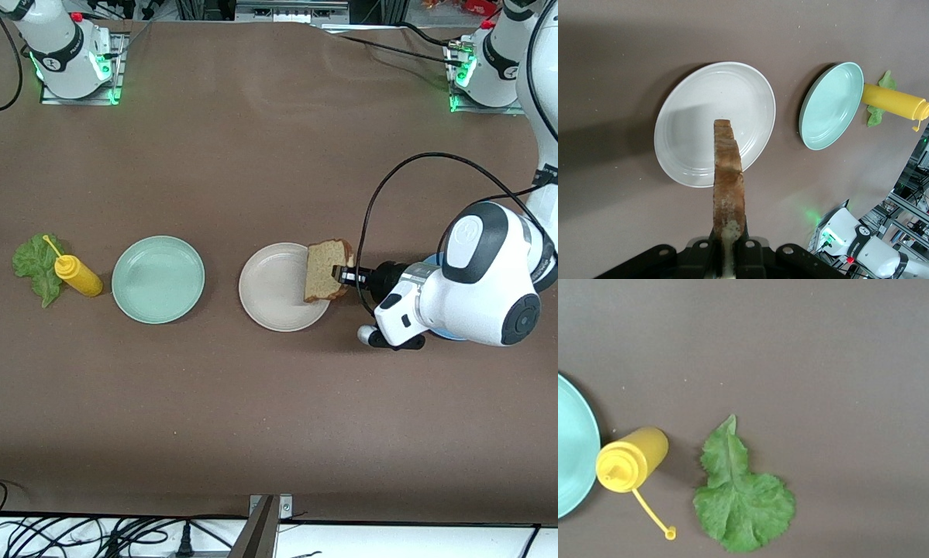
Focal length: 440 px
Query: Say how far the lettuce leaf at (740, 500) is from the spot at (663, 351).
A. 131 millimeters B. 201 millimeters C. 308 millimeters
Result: B
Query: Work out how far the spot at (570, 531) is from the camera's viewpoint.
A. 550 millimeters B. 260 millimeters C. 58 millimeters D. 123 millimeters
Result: A
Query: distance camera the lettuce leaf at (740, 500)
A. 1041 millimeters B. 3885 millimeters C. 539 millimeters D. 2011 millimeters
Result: C
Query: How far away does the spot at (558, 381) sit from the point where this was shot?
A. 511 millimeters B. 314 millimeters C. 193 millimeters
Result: A
